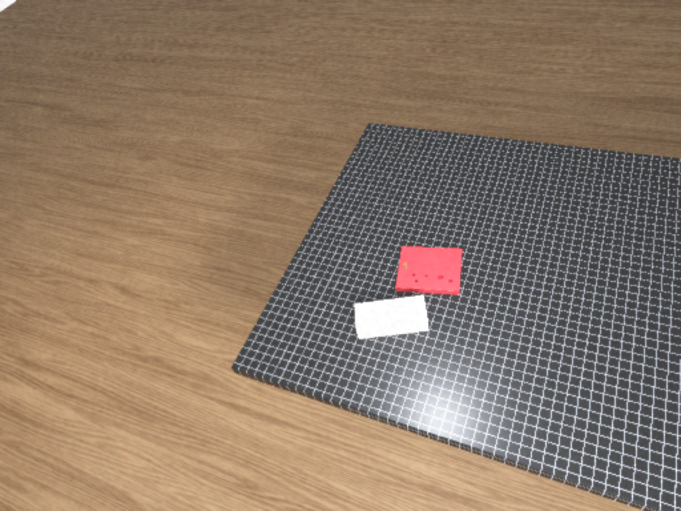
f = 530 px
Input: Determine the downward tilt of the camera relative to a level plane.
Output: 50 degrees
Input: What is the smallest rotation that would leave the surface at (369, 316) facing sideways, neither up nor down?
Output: 90 degrees
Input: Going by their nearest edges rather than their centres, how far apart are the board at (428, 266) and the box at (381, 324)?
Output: 3.3 cm
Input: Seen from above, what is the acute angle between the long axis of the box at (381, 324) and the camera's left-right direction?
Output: 2 degrees
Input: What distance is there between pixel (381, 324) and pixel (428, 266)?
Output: 18.9 cm
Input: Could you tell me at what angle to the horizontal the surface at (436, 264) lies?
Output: 0 degrees
